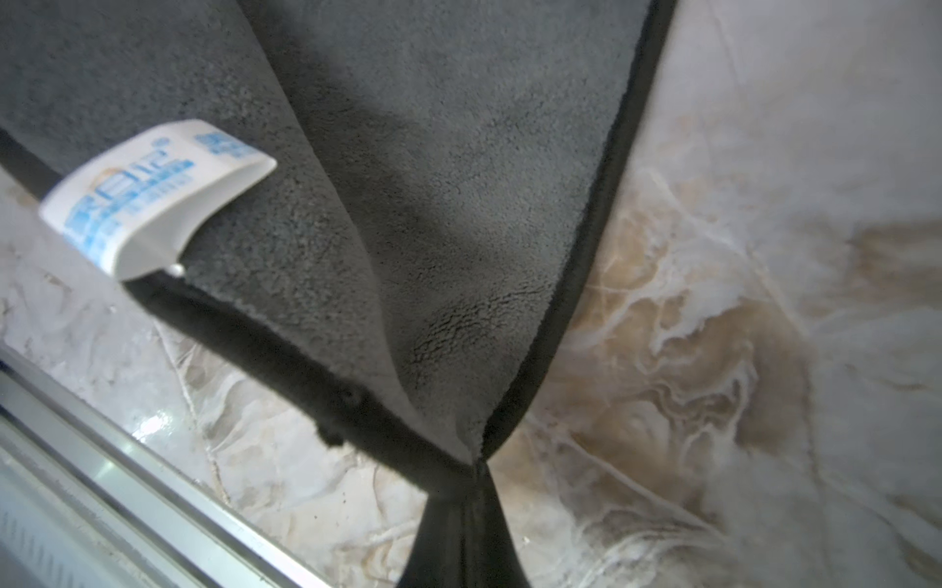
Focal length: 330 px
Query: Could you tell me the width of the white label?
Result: 1.0 inches
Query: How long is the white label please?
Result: 1.5 inches
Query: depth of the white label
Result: 2.6 inches
